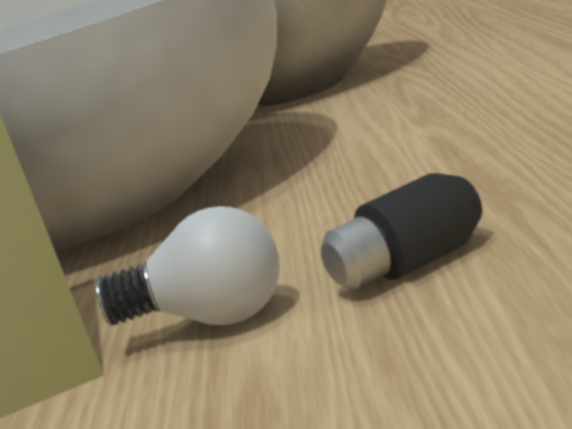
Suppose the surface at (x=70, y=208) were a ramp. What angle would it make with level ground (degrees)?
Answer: 39
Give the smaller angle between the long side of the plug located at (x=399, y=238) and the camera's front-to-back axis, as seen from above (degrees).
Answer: 65
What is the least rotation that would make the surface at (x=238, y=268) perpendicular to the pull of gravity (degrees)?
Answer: 82
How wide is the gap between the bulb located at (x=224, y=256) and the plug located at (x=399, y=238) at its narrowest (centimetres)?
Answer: 1.1
